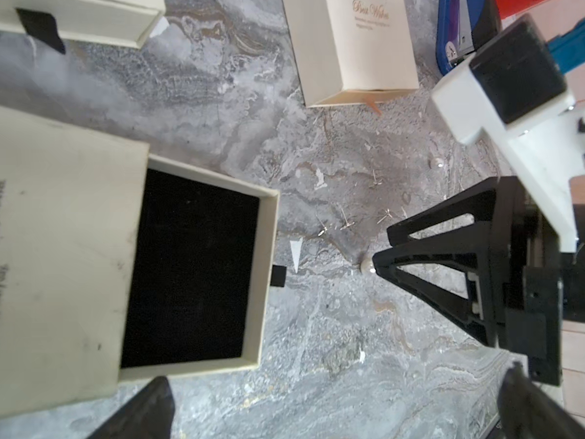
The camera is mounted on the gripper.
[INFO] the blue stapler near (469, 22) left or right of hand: right
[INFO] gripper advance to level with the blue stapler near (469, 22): 31.9 cm
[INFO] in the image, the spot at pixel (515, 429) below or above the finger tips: below
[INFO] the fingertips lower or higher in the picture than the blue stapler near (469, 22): lower
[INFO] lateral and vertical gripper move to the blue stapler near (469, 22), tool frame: 14.0 cm right, then 8.7 cm up
